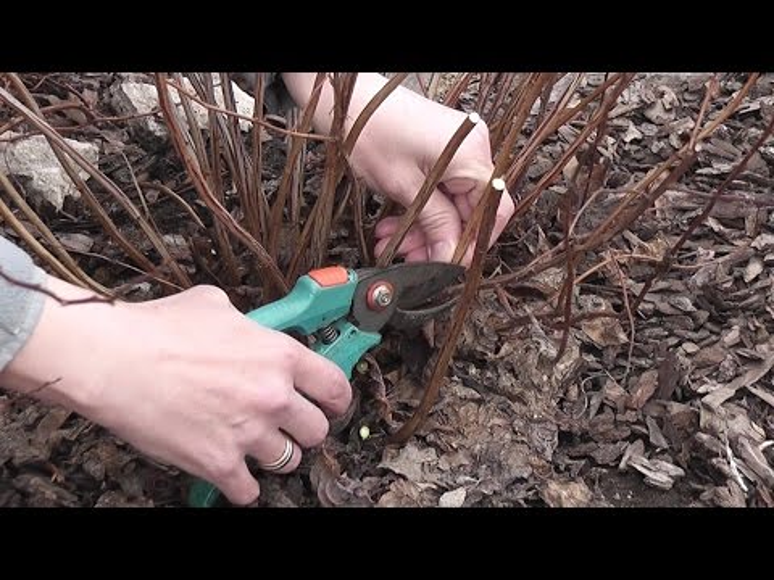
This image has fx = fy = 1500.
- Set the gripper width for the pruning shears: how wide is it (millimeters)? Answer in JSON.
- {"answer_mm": 52}
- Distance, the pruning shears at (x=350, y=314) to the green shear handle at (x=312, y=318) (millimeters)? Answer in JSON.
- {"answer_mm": 32}
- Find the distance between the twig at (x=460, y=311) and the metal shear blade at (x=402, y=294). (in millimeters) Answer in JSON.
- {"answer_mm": 56}
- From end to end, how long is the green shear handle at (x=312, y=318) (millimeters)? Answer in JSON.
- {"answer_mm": 146}
